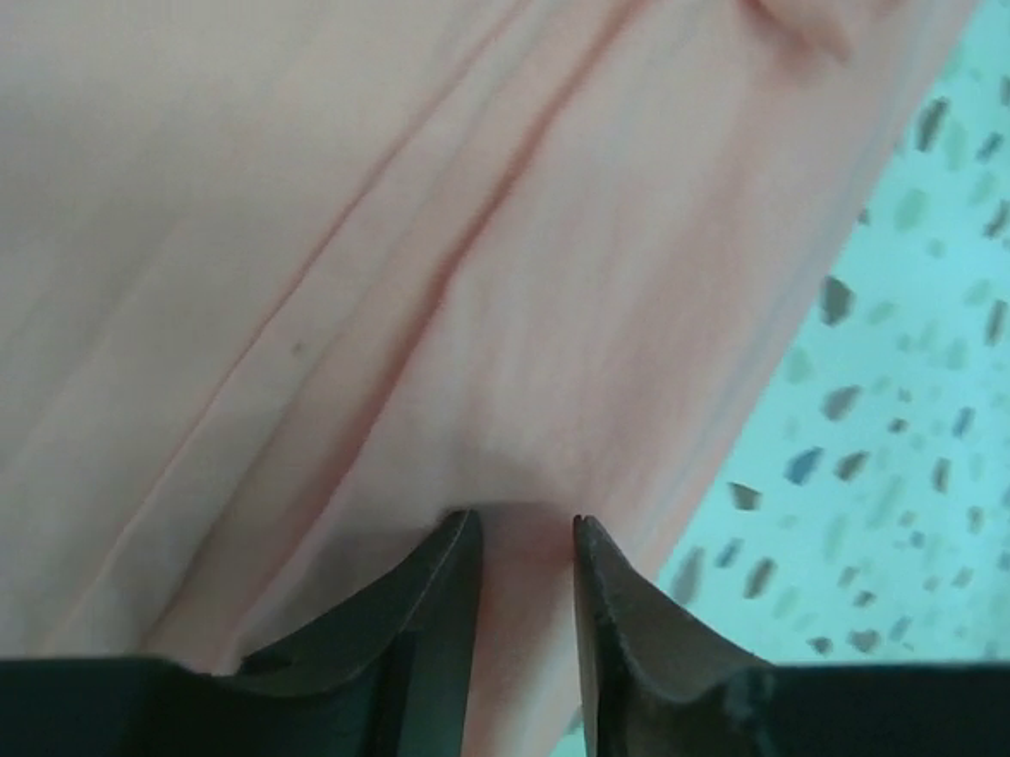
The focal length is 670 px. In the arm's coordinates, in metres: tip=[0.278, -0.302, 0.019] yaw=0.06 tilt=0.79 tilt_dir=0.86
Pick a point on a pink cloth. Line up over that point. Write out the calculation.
Pink cloth: at (356, 266)
Where the gripper would land: (503, 514)
Gap right in the picture ≈ -0.030 m
Gap up in the picture ≈ 0.058 m
Picture right, in the arm's axes = (cos(yaw), sin(yaw)) = (cos(0.06), sin(0.06)) = (0.998, 0.060)
Picture up, in the arm's axes = (-sin(yaw), cos(yaw)) = (-0.060, 0.998)
Move = gap right * picture right + gap up * picture up = -0.030 * (0.998, 0.060) + 0.058 * (-0.060, 0.998) = (-0.033, 0.056) m
Goal = tip + move = (0.278, -0.302) + (-0.033, 0.056) = (0.245, -0.246) m
Length of the move = sqrt((-0.033)^2 + 0.056^2) = 0.065 m
Lined up before moving (within 0.02 m)? 0.065 >= 0.02, so no
